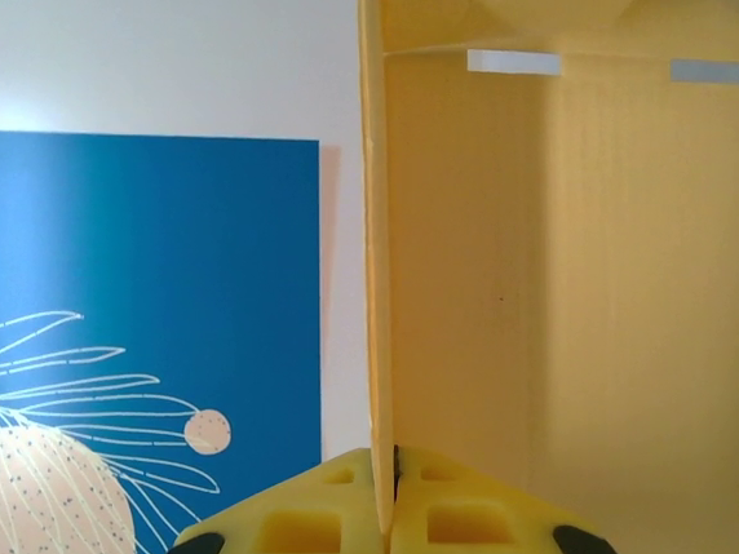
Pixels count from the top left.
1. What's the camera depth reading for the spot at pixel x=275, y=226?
39.7 cm.
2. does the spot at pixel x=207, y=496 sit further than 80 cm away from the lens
No.
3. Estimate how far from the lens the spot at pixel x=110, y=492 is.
39.2 cm.
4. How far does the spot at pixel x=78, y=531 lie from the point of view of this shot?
39.0 cm.
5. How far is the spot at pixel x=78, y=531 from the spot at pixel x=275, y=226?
28.1 cm.
